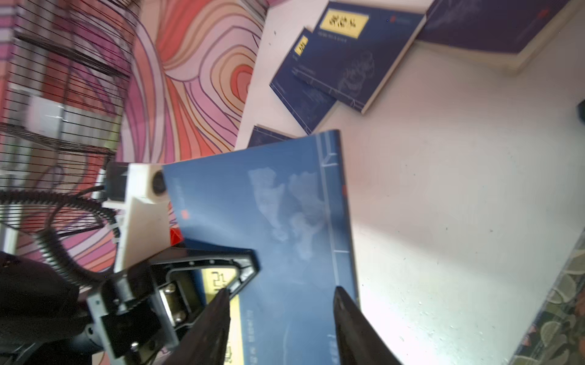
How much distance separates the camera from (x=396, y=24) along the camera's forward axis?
0.296 metres

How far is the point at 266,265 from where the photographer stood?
14.7cm

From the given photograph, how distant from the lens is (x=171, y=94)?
1.583ft

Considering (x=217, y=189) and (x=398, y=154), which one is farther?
(x=398, y=154)

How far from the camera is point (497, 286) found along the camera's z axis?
20.6 centimetres

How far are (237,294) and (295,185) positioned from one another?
93 mm

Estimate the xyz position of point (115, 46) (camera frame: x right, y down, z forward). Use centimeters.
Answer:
(-32.4, -24.3, 39.2)

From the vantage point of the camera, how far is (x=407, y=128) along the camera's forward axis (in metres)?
0.281

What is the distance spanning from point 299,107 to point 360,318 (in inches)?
15.19

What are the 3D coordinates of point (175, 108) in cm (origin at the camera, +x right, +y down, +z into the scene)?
(-26.1, -16.7, 49.6)

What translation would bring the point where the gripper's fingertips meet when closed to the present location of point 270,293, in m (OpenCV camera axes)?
(-0.010, 0.024, 0.053)

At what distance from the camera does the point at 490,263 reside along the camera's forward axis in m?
0.212

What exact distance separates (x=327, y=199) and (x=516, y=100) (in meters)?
0.254

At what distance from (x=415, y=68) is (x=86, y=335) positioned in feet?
1.515

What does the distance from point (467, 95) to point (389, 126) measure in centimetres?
8.8

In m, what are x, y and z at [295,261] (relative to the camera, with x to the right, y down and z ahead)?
(0.008, 0.050, 0.137)

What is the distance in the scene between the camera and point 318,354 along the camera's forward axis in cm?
14.1

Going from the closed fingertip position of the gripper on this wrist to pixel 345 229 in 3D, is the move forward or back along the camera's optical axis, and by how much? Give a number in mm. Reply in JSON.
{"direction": "forward", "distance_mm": 25}

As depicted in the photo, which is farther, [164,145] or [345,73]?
[164,145]

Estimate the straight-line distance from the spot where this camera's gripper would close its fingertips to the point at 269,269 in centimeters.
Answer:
5.3

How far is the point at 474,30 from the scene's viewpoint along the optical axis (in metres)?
0.233

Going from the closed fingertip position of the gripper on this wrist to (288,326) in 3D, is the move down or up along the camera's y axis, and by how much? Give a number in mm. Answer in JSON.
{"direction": "down", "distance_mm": 46}

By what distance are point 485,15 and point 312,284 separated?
1.074 feet

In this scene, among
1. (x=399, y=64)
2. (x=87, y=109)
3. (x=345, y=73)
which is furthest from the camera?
(x=87, y=109)

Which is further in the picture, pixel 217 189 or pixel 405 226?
pixel 405 226

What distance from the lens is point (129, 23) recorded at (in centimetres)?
39.9

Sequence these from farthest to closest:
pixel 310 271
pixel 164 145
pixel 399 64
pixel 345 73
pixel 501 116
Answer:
1. pixel 164 145
2. pixel 345 73
3. pixel 399 64
4. pixel 501 116
5. pixel 310 271
